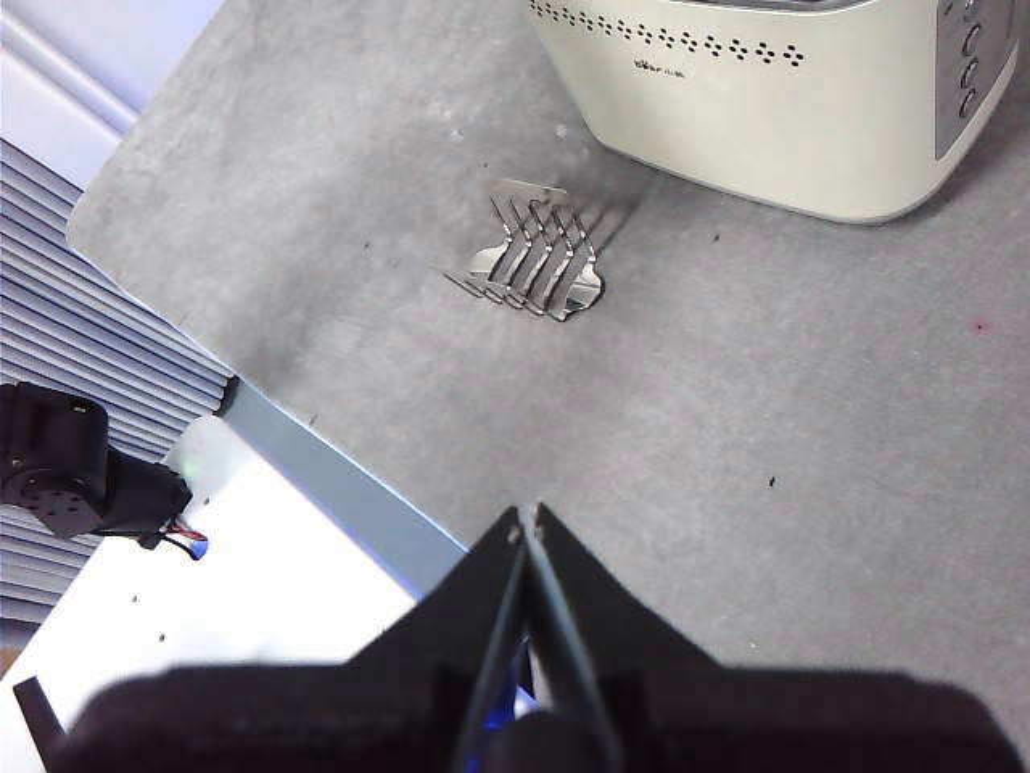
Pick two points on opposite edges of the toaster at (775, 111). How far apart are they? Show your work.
Real size ≈ 23.4 cm
Edges: (581, 111), (992, 111)
Size in the image = 992 - 581 = 411 px
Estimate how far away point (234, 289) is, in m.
0.675
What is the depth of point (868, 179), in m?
0.377
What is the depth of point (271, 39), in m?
0.814
